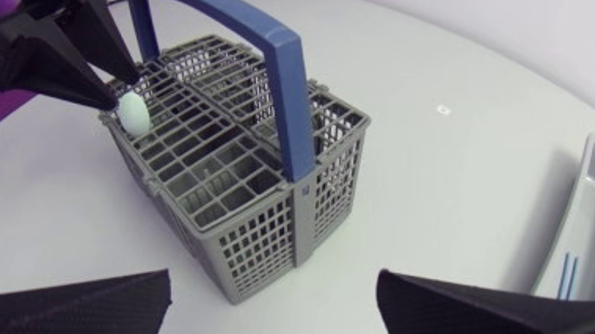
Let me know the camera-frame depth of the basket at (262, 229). about 23.0 cm
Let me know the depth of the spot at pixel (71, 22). about 21.9 cm
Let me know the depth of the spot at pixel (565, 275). about 27.7 cm
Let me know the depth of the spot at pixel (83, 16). about 21.6 cm
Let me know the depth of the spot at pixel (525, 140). about 41.4 cm
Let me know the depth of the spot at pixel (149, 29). about 30.3 cm
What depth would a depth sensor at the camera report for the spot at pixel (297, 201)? about 23.1 cm
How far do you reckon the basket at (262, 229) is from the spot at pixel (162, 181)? about 7.7 cm
